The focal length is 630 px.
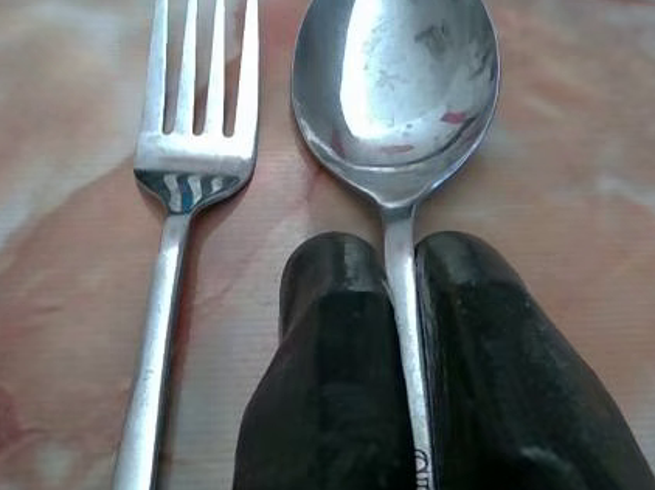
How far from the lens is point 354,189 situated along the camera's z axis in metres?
0.126

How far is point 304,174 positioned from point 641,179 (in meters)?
0.069

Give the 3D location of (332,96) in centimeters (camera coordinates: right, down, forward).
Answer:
(0.1, -3.1, 13.2)

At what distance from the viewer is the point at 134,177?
0.118 m

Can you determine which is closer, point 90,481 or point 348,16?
point 90,481

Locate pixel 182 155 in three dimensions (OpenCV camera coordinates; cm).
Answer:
(-2.8, -1.7, 11.9)

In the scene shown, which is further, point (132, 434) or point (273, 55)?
point (273, 55)

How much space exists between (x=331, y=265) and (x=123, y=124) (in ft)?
0.186

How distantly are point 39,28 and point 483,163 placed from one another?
104mm

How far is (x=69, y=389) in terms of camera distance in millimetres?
94

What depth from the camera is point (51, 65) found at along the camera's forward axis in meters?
0.135

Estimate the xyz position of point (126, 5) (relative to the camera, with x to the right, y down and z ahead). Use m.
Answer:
(-0.047, -0.056, 0.148)

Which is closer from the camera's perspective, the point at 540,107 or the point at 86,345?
the point at 86,345

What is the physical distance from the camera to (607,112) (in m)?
0.141

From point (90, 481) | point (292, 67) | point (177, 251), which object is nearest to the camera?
point (90, 481)

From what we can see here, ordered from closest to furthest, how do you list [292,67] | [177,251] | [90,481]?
1. [90,481]
2. [177,251]
3. [292,67]

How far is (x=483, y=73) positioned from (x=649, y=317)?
0.059 m

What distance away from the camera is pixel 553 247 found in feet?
0.387

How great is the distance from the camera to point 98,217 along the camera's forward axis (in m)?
0.113

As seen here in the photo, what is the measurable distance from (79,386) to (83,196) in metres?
0.038

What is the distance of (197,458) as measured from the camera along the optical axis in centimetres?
8.9

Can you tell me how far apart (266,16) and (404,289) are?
0.074 metres

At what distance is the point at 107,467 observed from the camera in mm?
88
